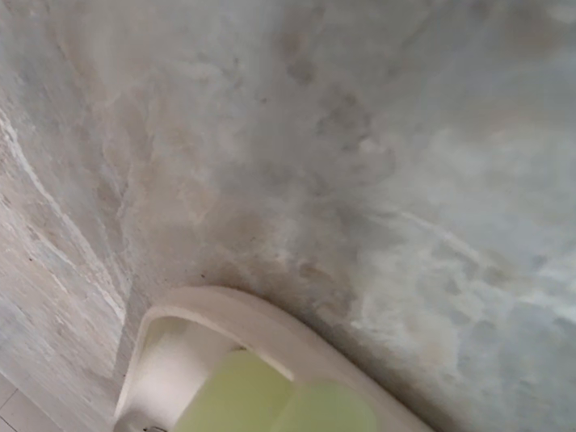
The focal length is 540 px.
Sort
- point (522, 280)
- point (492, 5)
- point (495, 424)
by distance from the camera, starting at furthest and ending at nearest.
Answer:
point (495, 424) → point (522, 280) → point (492, 5)

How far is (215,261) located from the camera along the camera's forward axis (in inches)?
5.04

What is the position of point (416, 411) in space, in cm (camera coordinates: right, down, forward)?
(2.7, 4.0, 12.1)

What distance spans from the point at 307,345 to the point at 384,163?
0.142 ft

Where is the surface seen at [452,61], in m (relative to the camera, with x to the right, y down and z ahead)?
(0.017, -0.015, 0.069)

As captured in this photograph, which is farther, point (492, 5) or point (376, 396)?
point (376, 396)

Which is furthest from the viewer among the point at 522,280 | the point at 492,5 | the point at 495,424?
the point at 495,424

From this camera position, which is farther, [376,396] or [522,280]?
[376,396]

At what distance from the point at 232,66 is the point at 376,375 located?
70mm

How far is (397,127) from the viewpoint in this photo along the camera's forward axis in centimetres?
7.8

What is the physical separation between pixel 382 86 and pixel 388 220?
0.071 ft

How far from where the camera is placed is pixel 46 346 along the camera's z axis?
0.334 m

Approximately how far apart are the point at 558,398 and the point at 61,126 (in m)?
0.115

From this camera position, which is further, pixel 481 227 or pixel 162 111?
pixel 162 111

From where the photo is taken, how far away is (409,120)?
7.7 cm

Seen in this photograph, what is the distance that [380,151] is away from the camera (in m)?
0.082

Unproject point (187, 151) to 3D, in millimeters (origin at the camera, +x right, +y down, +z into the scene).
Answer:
(-20, -11, 107)

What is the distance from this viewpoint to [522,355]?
9.3cm

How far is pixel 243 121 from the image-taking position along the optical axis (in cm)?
9.3

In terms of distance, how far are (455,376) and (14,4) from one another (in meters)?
0.109

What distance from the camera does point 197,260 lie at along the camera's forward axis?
133 millimetres

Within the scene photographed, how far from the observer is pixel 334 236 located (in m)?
0.100

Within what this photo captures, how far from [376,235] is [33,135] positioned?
0.322ft
